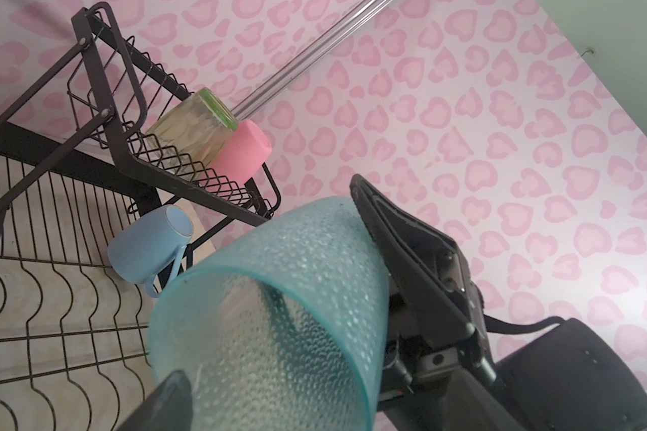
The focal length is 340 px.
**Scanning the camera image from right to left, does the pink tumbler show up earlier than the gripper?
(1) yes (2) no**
(2)

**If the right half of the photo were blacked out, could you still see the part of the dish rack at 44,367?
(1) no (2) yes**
(2)

